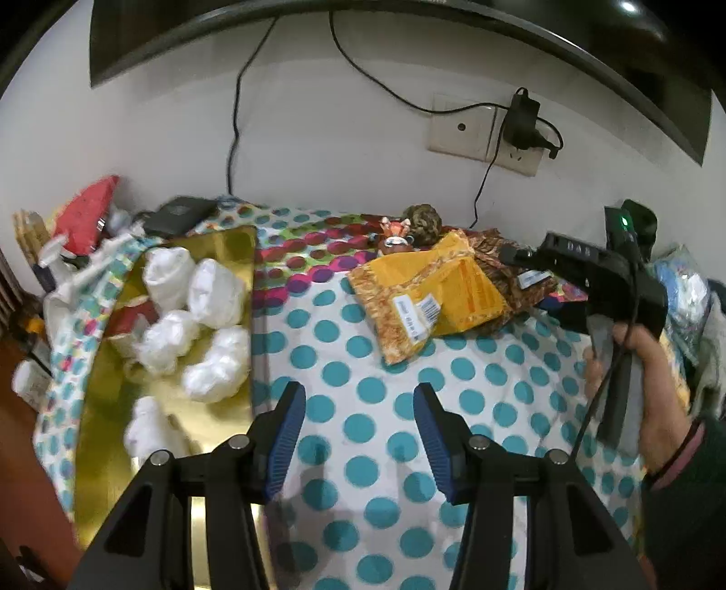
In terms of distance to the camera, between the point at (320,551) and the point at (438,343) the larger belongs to the point at (438,343).
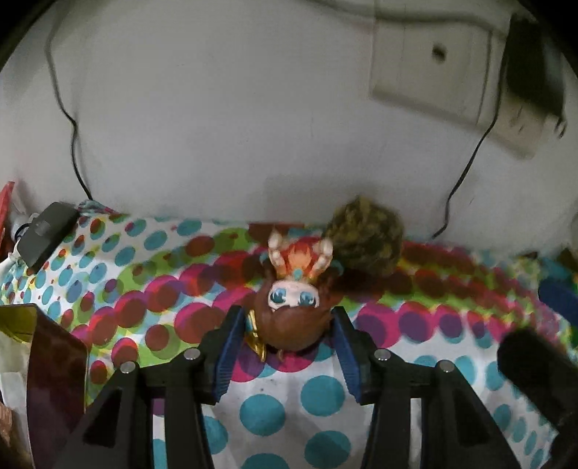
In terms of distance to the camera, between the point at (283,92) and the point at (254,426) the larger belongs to the point at (283,92).
